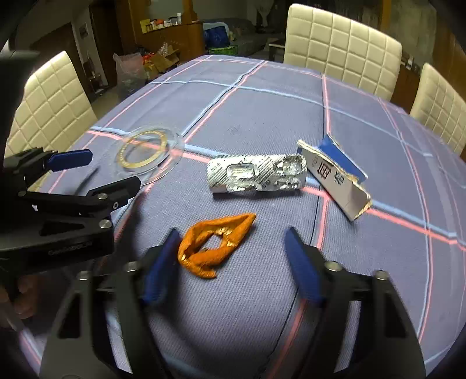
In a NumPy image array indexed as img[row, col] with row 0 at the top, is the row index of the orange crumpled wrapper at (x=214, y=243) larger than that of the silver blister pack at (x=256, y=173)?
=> Yes.
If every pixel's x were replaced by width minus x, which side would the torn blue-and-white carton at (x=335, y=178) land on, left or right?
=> Left.
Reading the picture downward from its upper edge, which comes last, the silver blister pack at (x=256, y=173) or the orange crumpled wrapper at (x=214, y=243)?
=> The orange crumpled wrapper.
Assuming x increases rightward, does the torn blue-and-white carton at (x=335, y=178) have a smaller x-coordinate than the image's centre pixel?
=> No.
